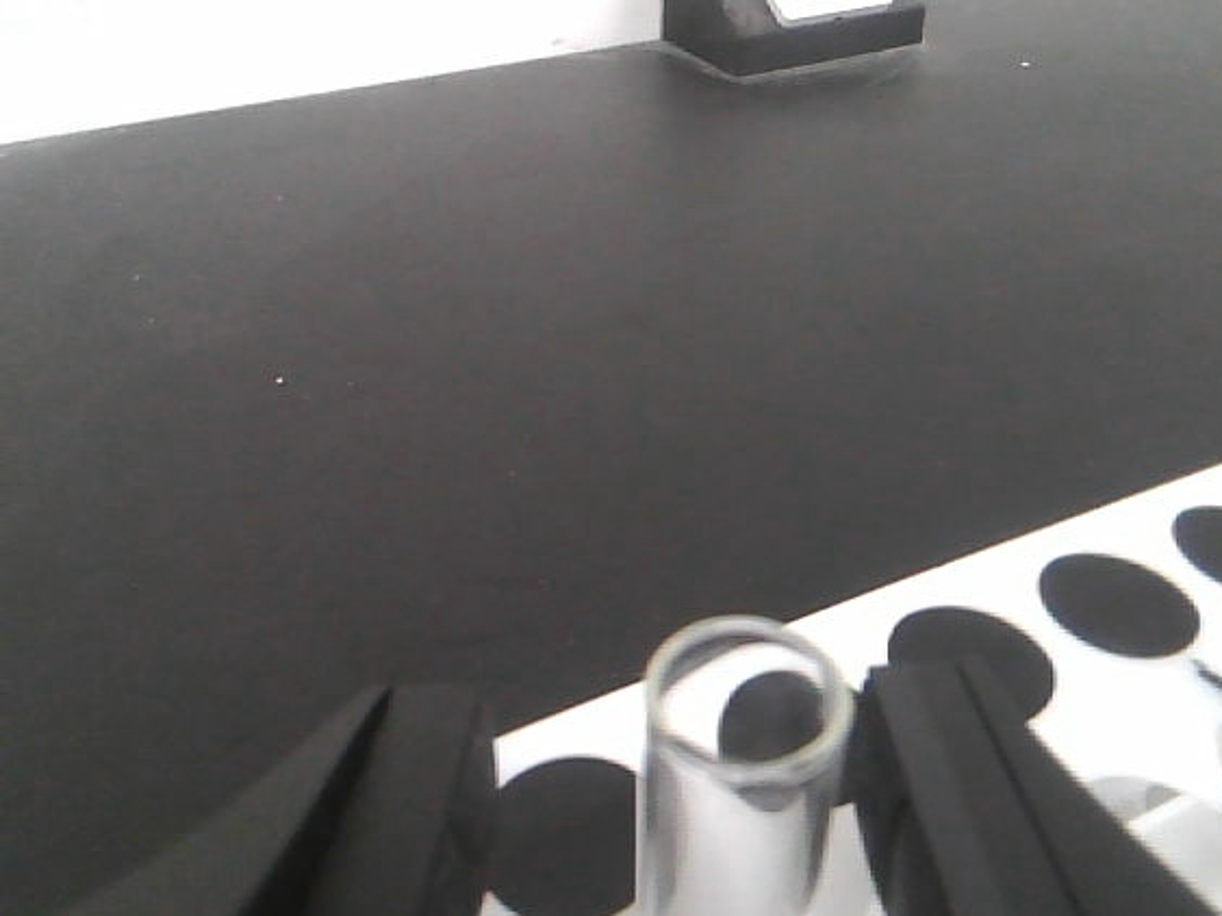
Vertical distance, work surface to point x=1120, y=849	13.7 cm
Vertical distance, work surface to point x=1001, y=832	13.5 cm
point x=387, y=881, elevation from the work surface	13.2 cm
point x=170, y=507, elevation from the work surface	0.0 cm
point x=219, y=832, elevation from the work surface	13.3 cm
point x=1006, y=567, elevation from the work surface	9.5 cm
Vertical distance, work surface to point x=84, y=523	0.0 cm
